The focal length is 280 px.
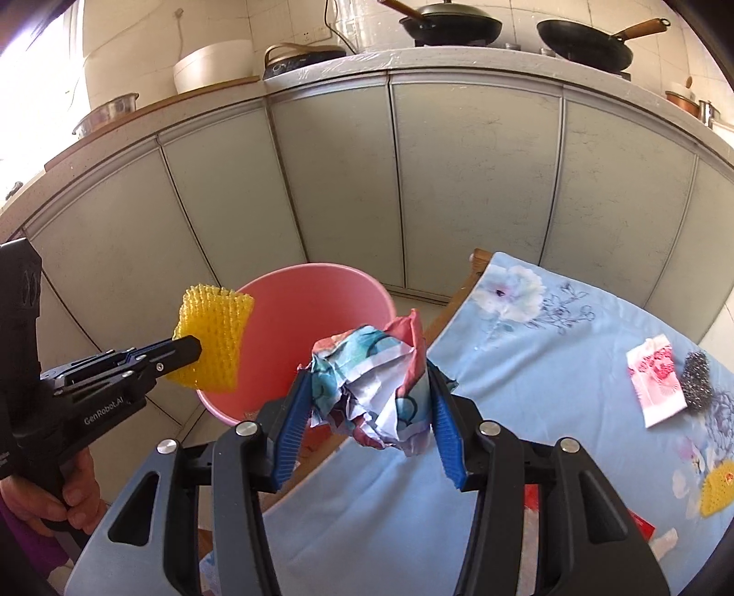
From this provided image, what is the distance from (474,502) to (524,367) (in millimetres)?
126

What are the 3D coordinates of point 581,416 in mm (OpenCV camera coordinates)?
(180, 97, 175)

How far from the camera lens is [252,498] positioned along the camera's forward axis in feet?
0.159

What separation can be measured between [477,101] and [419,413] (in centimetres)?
63.6

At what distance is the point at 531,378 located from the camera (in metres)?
0.211

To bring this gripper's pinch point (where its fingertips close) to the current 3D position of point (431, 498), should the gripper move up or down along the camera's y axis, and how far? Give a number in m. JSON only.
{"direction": "down", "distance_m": 0.099}

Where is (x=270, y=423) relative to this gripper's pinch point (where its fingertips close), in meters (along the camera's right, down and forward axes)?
(-0.031, 0.001, -0.052)

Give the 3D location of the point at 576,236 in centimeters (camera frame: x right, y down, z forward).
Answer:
(51.9, -16.4, 55.0)

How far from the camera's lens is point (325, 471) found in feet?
0.573

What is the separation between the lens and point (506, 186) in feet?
1.860

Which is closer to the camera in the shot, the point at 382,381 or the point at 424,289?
the point at 382,381

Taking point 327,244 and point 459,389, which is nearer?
point 459,389

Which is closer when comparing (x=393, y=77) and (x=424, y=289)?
(x=393, y=77)

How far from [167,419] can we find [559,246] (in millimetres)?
1119

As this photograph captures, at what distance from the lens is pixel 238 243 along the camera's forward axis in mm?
720

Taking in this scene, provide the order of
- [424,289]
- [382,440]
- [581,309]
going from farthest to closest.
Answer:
1. [424,289]
2. [581,309]
3. [382,440]

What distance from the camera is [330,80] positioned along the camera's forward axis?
54.6cm

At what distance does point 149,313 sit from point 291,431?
25.07 inches

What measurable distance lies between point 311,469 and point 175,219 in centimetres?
61.5

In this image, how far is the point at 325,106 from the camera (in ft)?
1.980

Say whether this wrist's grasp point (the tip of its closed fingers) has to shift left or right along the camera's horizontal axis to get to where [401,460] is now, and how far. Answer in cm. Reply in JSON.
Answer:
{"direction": "right", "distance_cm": 2.2}

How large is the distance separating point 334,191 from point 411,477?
30.68 inches

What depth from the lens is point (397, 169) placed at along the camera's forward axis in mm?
664

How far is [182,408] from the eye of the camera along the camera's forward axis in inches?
24.06

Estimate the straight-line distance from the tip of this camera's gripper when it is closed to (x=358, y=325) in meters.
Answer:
0.234

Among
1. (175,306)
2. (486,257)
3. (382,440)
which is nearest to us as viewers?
(382,440)

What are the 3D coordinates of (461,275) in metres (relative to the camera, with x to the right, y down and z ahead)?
(0.274, -0.079, 0.800)
